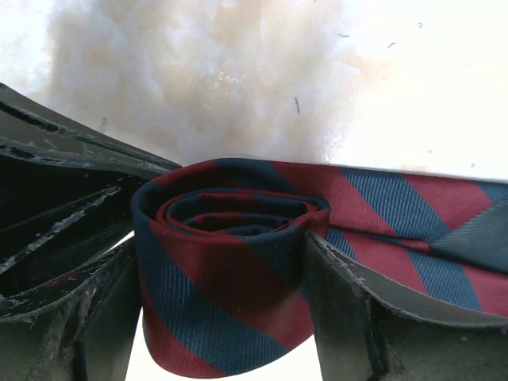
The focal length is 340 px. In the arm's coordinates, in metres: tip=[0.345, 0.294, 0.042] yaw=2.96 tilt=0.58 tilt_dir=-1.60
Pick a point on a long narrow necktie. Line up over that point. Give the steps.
Long narrow necktie: pixel (440, 232)
Going straight down, the gripper lands at: (225, 239)
Gap right in the picture ~ 0.100 m
Gap up in the picture ~ -0.001 m
Picture right, in the arm's axes = (cos(yaw), sin(yaw)) = (cos(2.96), sin(2.96)) = (-0.984, 0.181)
Picture up, in the arm's axes = (-sin(yaw), cos(yaw)) = (-0.181, -0.984)
Move = gap right * picture right + gap up * picture up = 0.100 * (-0.984, 0.181) + (-0.001) * (-0.181, -0.984) = (-0.098, 0.019) m
Target = tip + move = (0.345, 0.294) + (-0.098, 0.019) = (0.247, 0.313) m
Length of the move = sqrt((-0.098)**2 + 0.019**2) = 0.100 m
Already lined up (within 0.02 m)? 0.100 >= 0.02, so no
